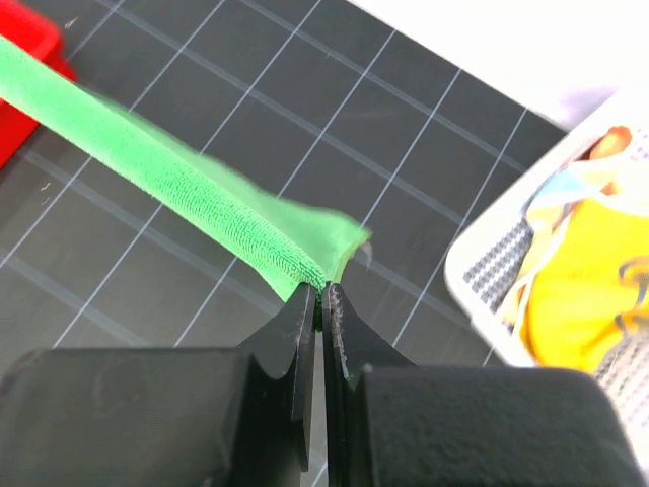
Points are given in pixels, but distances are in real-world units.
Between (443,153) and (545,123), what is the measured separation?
155 millimetres

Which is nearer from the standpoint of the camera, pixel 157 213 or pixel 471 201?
pixel 157 213

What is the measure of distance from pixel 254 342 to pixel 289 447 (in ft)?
0.092

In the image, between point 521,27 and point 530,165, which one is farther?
point 530,165

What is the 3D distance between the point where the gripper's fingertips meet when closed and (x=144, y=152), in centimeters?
8.3

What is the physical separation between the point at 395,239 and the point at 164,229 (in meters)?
0.275

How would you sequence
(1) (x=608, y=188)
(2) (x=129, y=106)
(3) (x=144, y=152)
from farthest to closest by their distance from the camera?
1. (2) (x=129, y=106)
2. (1) (x=608, y=188)
3. (3) (x=144, y=152)

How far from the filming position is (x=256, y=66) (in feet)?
1.690

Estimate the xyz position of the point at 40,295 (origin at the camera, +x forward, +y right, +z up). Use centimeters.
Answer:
(43.8, -31.9, -5.9)

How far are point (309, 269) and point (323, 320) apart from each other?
0.038 metres

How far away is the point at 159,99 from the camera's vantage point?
0.495 m

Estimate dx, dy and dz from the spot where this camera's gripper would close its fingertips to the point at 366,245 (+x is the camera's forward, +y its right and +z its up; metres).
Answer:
(0.331, 0.052, 0.016)

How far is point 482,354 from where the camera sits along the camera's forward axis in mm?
467

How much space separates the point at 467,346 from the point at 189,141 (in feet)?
1.371

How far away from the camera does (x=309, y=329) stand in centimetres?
9.6

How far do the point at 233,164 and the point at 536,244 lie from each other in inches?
14.70

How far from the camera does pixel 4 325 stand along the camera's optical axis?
42.9 cm

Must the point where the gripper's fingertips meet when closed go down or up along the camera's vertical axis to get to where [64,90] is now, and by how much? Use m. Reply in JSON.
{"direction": "up", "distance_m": 0.076}

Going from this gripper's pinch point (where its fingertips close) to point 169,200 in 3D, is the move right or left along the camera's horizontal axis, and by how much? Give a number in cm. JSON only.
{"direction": "left", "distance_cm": 5.7}

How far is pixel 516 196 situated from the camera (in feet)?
1.345

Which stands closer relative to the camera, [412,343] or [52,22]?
[412,343]

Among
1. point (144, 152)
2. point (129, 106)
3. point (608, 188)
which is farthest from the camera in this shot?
point (129, 106)

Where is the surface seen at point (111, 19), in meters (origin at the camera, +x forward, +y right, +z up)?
(0.510, -0.279, 0.290)

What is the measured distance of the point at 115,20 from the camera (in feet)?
1.676

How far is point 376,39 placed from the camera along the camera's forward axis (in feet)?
1.769

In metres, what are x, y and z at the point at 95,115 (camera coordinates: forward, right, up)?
(0.147, -0.086, 0.048)

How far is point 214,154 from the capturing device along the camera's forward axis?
487 millimetres
